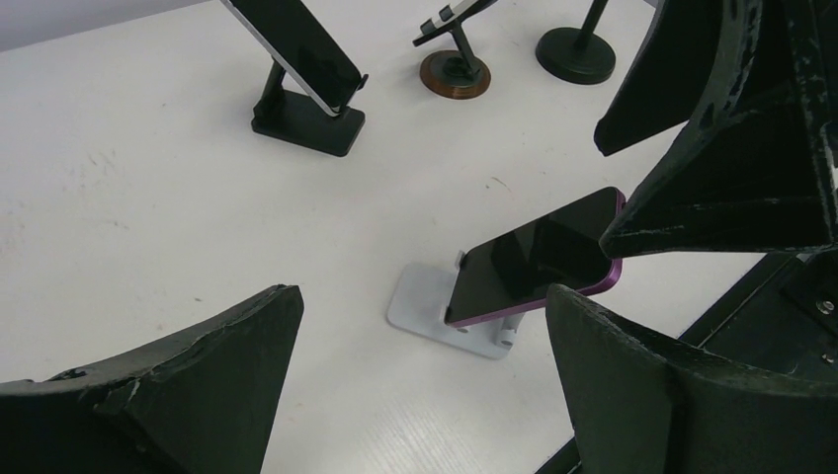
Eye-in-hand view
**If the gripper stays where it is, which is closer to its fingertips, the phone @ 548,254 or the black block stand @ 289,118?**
the phone

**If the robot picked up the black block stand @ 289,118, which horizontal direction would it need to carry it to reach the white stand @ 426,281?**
right

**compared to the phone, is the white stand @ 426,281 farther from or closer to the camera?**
farther

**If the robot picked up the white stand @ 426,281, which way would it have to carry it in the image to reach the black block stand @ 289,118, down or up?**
up

